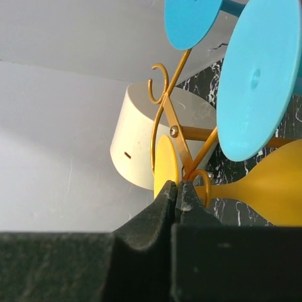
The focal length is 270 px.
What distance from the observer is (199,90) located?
79.4 cm

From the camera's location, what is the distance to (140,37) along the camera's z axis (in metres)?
0.659

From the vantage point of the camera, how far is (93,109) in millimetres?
895

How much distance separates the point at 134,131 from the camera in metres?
0.574

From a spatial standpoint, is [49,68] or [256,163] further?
[49,68]

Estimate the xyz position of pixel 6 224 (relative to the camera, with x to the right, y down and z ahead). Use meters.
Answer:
(-0.380, 0.196, 0.786)

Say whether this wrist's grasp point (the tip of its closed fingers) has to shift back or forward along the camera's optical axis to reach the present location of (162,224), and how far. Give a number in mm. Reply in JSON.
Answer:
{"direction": "back", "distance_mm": 65}

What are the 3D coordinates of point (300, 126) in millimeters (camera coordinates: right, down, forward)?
(273, -45, 464)

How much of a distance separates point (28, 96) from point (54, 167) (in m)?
0.212

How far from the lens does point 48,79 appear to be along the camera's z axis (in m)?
0.855

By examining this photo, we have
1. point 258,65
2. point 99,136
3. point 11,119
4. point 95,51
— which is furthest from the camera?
point 99,136

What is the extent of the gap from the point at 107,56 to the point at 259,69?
0.716m

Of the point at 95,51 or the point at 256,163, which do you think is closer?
the point at 256,163

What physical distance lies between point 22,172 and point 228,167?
0.563 meters

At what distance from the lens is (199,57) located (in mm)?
734

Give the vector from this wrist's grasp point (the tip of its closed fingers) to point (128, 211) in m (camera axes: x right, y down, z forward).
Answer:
(-0.086, 0.177, 0.760)

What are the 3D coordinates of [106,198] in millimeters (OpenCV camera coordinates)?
(-135, 149, 883)

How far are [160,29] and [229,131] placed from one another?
0.554 m

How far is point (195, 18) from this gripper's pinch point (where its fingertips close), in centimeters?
11.3

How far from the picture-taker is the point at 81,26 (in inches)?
24.83

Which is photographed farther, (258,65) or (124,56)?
(124,56)

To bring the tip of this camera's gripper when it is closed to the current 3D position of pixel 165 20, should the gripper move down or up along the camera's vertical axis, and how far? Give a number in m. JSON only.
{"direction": "up", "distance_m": 0.119}

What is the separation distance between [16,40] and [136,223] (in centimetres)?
75.8

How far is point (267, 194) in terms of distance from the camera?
167 millimetres

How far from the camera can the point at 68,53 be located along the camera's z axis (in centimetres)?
76.7

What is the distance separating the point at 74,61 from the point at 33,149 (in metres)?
0.274

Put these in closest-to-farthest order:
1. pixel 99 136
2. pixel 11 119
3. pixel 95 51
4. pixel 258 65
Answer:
1. pixel 258 65
2. pixel 95 51
3. pixel 11 119
4. pixel 99 136
